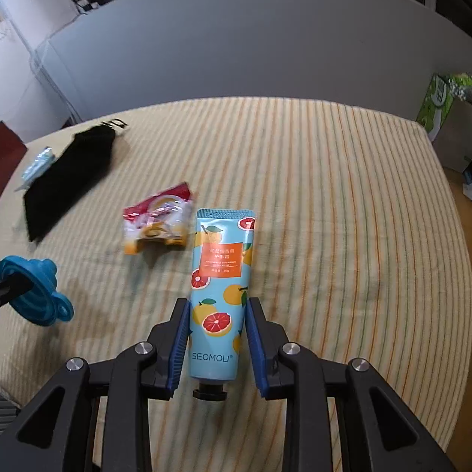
Width-wise, the tube near (x=221, y=285) comes in at 3.1 cm.
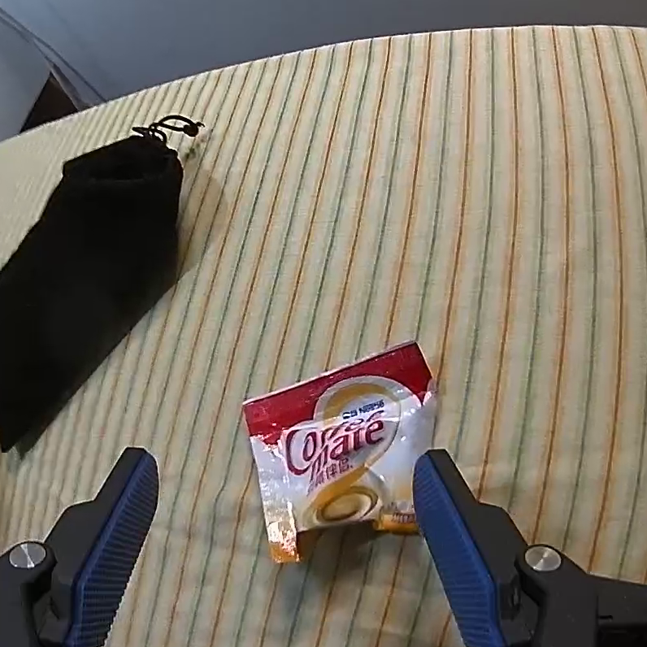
Width-wise, the creamer sachet near (x=342, y=462) comes in at 5.6 cm.
